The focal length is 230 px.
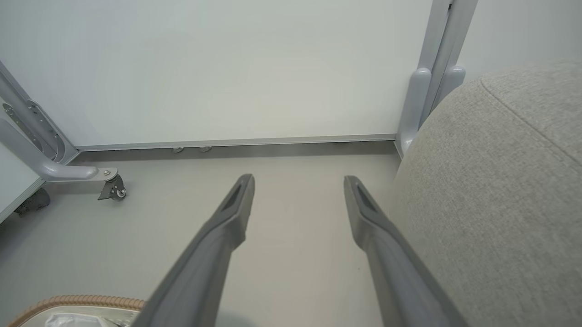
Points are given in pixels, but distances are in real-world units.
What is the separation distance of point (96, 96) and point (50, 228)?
35.0 cm

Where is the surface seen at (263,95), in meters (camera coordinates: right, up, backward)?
(-0.061, 0.151, -0.498)

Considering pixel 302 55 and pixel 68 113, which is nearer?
pixel 302 55

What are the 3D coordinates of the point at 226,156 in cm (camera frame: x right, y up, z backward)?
(-18.9, 2.0, -65.5)

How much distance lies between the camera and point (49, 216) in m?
0.558

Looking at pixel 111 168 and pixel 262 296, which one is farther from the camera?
pixel 111 168

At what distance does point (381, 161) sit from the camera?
22.54 inches

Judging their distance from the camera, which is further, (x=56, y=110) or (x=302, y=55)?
(x=56, y=110)

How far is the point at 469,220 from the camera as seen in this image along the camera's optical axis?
16.0 centimetres

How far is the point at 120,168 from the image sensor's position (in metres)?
0.667

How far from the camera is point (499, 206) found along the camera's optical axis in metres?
0.141

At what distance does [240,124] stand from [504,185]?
1.644ft

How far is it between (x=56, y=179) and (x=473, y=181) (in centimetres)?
82.2

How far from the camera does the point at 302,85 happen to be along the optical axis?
1.561ft

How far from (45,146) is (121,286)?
49.7cm

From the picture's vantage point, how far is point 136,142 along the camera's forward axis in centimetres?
61.8

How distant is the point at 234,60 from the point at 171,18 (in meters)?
0.133

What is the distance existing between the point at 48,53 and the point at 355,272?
0.782 metres

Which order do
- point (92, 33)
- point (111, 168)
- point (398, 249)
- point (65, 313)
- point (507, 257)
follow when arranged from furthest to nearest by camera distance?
1. point (111, 168)
2. point (92, 33)
3. point (65, 313)
4. point (507, 257)
5. point (398, 249)

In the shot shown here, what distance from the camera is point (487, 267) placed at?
0.140 m

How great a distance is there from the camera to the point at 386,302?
64 millimetres

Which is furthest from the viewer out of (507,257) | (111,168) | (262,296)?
(111,168)

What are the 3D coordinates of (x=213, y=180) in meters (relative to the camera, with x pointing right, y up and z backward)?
(-0.202, -0.045, -0.588)
